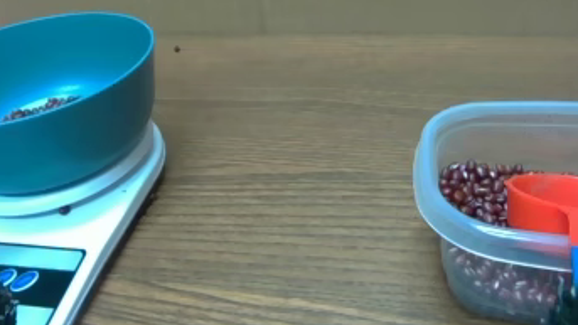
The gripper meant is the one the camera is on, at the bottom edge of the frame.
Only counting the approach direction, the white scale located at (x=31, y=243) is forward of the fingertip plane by 19.7 cm.
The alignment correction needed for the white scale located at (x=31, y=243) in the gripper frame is 15.5 cm to the left and 13.8 cm down.
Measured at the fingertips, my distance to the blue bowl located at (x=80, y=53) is 39.3 cm.
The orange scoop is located 19.7 cm from the end effector's fingertips.
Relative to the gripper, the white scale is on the left.
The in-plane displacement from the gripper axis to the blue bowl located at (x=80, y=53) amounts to 16.7 cm to the left and 6.6 cm down.
